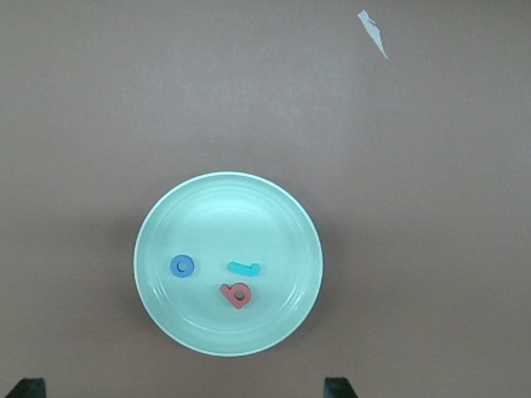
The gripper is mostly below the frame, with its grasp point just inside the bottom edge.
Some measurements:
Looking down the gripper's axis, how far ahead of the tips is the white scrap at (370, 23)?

Around 0.338m

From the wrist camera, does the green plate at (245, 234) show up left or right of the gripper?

Right

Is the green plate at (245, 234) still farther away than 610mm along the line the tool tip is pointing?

Nope

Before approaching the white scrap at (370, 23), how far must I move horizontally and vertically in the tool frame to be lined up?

Right by 0.169m / up by 0.225m

